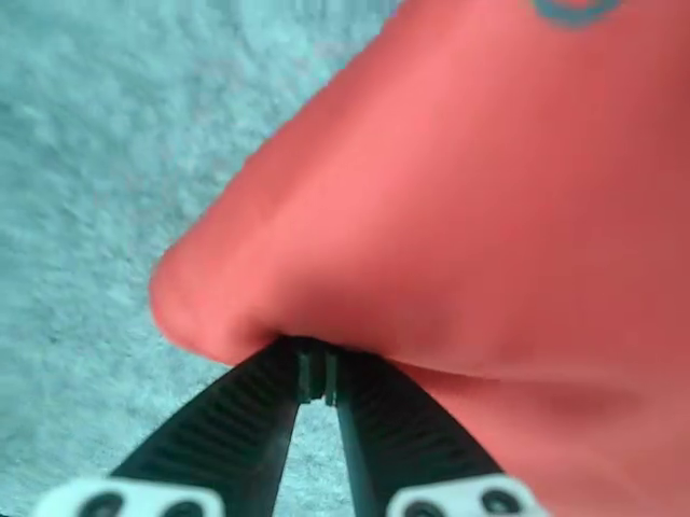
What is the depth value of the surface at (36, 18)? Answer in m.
~0.087 metres
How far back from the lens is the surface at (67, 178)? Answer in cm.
~10.8 centimetres
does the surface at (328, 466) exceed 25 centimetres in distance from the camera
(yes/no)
no
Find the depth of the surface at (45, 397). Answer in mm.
~163 millimetres
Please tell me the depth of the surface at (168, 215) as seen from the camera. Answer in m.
~0.113 metres
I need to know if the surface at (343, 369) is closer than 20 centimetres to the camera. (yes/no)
yes
